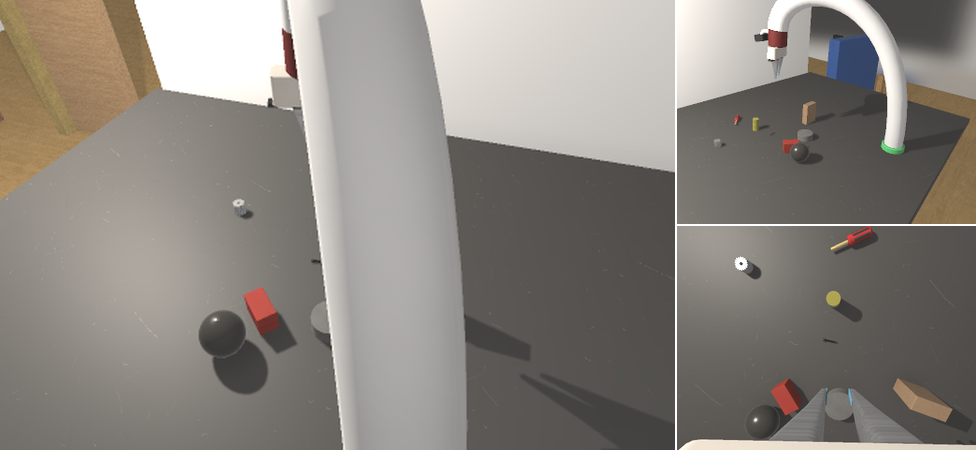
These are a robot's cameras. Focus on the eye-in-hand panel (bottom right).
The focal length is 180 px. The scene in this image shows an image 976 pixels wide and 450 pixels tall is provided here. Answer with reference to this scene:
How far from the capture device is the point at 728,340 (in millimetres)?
375

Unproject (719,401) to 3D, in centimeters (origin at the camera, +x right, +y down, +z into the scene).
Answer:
(-23.7, 14.1, 39.0)

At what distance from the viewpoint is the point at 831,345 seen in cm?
36.6

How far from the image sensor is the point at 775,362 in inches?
14.78

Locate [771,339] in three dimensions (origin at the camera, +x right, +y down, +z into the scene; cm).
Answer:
(-11.4, 0.3, 37.1)

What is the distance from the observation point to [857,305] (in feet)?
1.167

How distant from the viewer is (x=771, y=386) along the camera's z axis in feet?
1.251

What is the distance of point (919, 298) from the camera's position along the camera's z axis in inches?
13.75

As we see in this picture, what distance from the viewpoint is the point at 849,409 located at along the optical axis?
1.157 ft

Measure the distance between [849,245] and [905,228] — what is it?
0.104m

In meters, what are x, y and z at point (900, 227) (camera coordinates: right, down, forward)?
(0.134, -0.200, 0.339)

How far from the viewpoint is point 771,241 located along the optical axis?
13.84 inches

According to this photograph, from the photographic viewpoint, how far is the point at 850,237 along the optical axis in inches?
12.89
